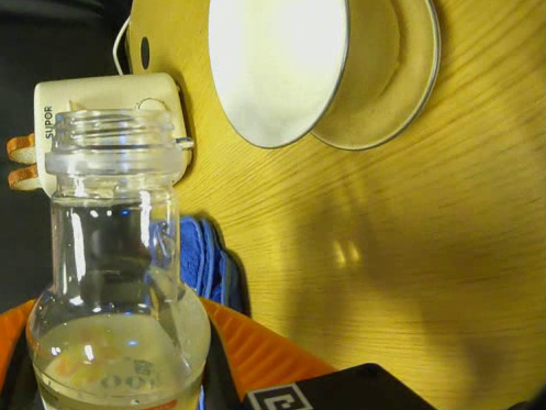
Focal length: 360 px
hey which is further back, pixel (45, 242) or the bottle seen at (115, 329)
It's pixel (45, 242).
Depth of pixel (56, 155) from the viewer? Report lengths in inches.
3 inches from the camera.
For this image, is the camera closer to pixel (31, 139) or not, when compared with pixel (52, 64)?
yes
